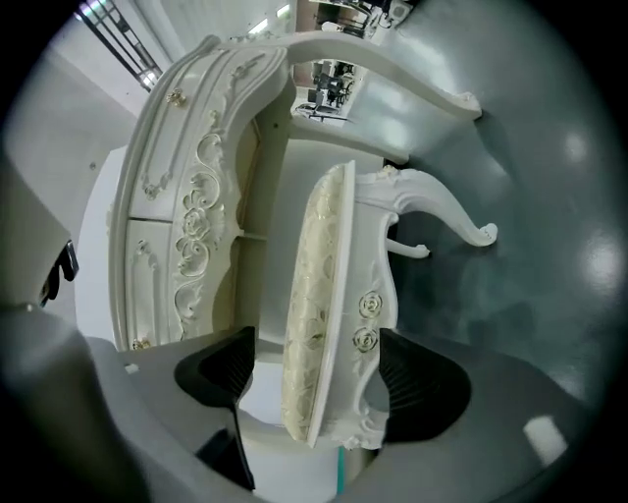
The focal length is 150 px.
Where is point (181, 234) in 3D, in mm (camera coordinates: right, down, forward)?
(-177, -29, 157)

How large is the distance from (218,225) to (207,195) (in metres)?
0.041

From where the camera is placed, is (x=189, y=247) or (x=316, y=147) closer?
(x=189, y=247)

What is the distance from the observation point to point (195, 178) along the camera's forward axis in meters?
0.153

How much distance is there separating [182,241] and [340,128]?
0.602 m

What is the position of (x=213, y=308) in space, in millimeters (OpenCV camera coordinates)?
(-154, 80, 194)

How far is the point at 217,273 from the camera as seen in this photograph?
188 mm

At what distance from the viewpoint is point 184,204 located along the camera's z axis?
6.13 inches

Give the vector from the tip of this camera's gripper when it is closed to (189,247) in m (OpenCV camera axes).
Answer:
(-0.153, -0.065, 0.051)

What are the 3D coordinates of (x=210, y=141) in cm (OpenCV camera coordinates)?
(-14.1, -15.5, 14.7)

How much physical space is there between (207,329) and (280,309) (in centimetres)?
35.9

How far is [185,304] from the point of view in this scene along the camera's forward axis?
0.159 meters

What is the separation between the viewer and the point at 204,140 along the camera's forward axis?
14.5 centimetres

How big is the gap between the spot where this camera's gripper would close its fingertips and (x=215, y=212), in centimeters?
16.8

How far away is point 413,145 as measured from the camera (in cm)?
42.5

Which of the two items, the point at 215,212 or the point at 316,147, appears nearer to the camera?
the point at 215,212

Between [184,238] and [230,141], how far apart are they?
0.146 metres

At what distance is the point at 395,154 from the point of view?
19.09 inches

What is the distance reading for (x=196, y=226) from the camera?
0.158 m

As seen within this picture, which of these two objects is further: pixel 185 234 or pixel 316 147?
pixel 316 147

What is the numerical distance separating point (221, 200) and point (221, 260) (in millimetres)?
82

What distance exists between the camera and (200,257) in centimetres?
16.1

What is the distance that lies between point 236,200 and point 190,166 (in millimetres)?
83
